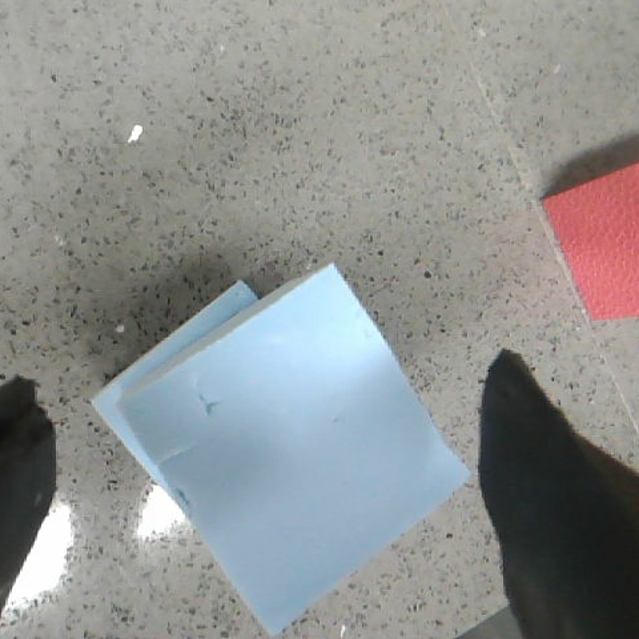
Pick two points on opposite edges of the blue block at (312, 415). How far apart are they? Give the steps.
Real span ≈ 5.7 cm
Edge pixels: (185, 513), (392, 354)
Span in pixels = √((392 − 185)² + (513 − 354)²) = 261 px
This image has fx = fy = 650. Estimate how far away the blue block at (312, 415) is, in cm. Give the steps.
Depth = focal length × real span ÷ span in pixels = 650 × 5.7 ÷ 261 = 14.2 cm
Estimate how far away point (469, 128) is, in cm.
29.5
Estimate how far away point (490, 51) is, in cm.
30.2
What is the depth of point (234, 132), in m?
0.271
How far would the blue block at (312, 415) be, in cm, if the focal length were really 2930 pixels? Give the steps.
Depth = focal length × real span ÷ span in pixels = 2930 × 5.7 ÷ 261 = 64.0 cm
